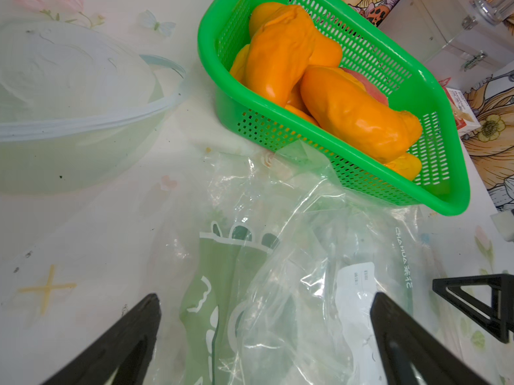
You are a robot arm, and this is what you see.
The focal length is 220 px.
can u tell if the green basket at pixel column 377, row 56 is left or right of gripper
right
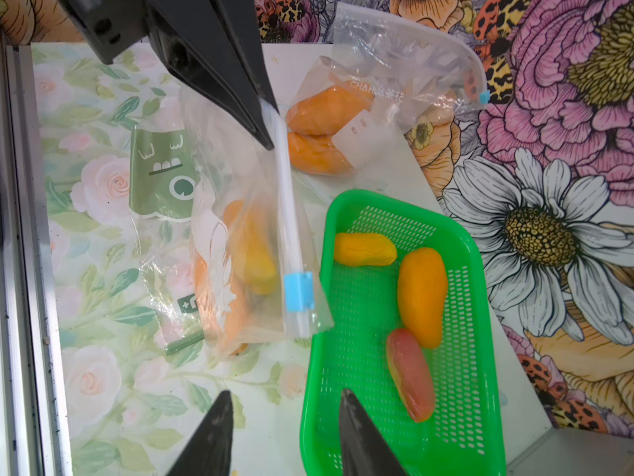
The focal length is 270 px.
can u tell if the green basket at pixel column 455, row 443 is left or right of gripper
right
